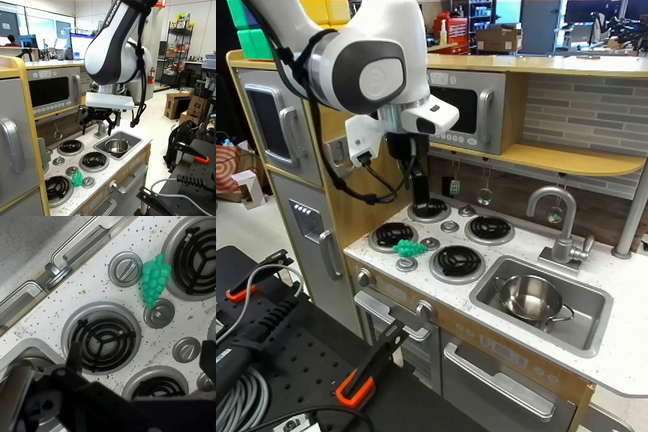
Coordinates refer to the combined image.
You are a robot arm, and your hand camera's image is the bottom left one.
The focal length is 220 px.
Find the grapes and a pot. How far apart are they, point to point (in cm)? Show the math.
Grapes: at (155, 277), depth: about 31.4 cm
Pot: at (38, 361), depth: about 40.0 cm
Gap in the image plane: about 23.6 cm
Depth gap = 40.0 - 31.4 = 8.6 cm
Distance = sqrt(gap in the image plane^2 + depth gap^2) = sqrt(23.6^2 + 8.6^2) = 25.1 cm
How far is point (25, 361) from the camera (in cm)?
39.9
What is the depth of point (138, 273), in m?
0.340
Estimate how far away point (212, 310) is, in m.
0.385
